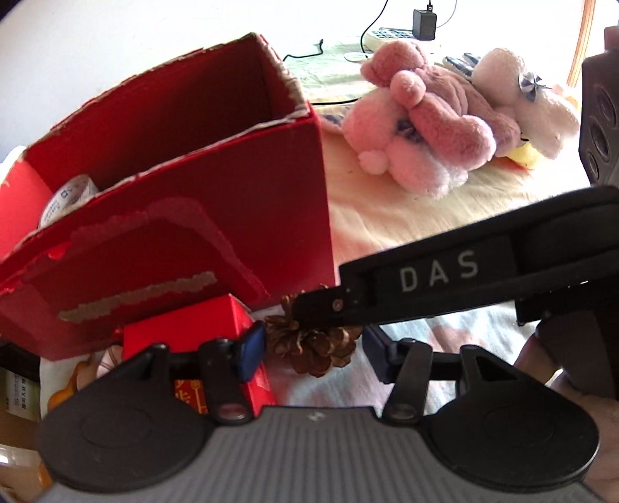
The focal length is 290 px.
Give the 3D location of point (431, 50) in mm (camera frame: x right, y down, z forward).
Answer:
(233, -428, 449)

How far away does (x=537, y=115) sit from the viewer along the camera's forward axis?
0.550 feet

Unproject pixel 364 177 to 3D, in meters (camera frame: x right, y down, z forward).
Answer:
(0.040, -0.070, 0.244)

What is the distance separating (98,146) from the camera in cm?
22.9

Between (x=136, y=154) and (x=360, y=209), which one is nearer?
(x=360, y=209)

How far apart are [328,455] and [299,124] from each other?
3.76 inches

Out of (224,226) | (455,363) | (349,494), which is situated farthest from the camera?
(224,226)

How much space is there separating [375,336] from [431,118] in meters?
0.153

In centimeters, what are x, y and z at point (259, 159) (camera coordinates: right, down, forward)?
(-2.1, -3.5, 9.7)

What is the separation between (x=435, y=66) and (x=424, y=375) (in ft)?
0.786

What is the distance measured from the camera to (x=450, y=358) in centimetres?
8.9

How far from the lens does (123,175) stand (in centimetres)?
27.0

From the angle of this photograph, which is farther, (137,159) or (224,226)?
(137,159)

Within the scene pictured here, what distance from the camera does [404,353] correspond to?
99mm

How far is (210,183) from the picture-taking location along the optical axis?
98 millimetres

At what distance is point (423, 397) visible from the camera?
65mm

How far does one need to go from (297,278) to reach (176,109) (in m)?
0.217

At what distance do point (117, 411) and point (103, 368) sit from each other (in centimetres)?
14.7

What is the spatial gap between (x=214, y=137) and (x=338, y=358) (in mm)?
256

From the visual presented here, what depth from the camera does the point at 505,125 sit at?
0.179 meters

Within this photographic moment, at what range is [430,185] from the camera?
204 mm

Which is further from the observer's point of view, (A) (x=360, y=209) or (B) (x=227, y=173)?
(A) (x=360, y=209)

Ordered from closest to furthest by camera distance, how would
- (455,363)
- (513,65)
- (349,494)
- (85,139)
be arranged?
1. (349,494)
2. (455,363)
3. (513,65)
4. (85,139)
